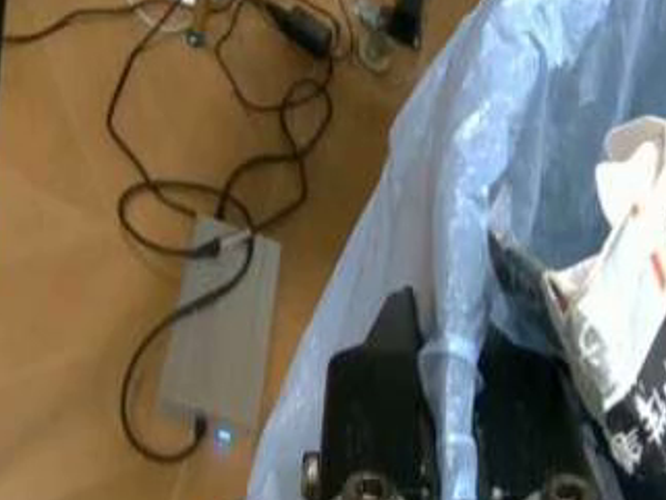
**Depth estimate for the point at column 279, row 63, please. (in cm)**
134.6 cm

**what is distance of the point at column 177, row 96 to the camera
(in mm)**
1220 mm

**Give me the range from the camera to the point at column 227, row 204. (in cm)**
113.7 cm

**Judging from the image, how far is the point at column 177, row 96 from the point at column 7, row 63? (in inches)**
10.4 in

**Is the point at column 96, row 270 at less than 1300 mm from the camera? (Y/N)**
Y

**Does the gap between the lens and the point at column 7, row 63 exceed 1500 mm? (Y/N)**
N

